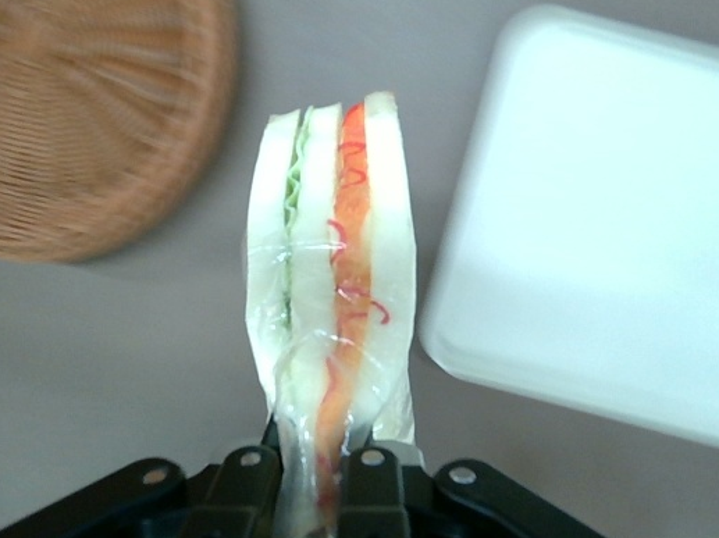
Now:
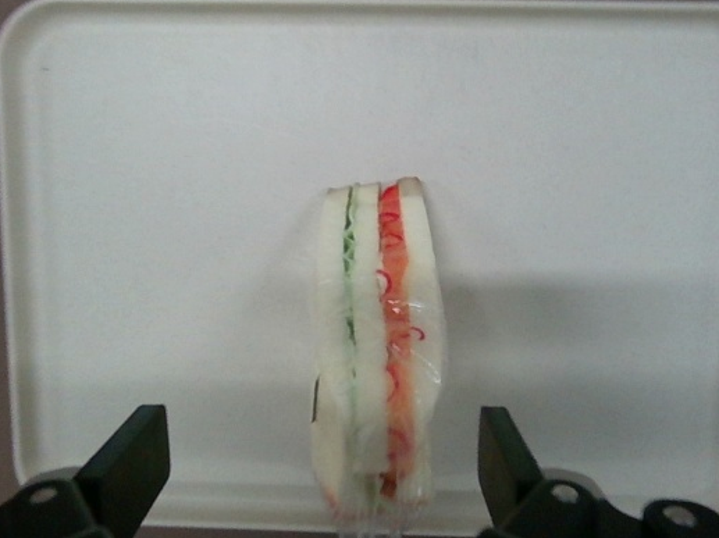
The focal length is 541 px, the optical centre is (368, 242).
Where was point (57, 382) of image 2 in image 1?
[469, 280]
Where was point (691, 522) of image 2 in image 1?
on the gripper
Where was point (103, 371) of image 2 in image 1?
[504, 281]
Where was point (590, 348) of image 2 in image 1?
out of view
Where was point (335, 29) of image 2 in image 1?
out of view
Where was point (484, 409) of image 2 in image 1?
on the gripper
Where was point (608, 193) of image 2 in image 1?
out of view
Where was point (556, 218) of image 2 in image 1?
out of view
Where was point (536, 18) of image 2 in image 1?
out of view
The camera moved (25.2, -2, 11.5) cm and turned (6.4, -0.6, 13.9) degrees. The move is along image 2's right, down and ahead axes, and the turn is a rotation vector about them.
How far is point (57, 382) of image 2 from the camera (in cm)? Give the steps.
In image 1: (469, 280)
Lens distortion: small
With the camera's turn undone = (469, 280) rotated by (-6.4, 0.6, -13.9) degrees = (490, 314)
Parallax in x = 490 - 57 = 433 px
Pixels from centre = 490 - 368 = 122 px
Depth = (focal length · move right - pixels from centre · move ahead) / parallax = (541 · 25.2 - 122 · 11.5) / 433 = (13633.2 - 1403) / 433 = 12230.2 / 433 = 28.2 cm
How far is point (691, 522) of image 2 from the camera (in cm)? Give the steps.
In image 1: it moves with the camera, so can't triangulate
Estimated depth ≈ 9.3 cm
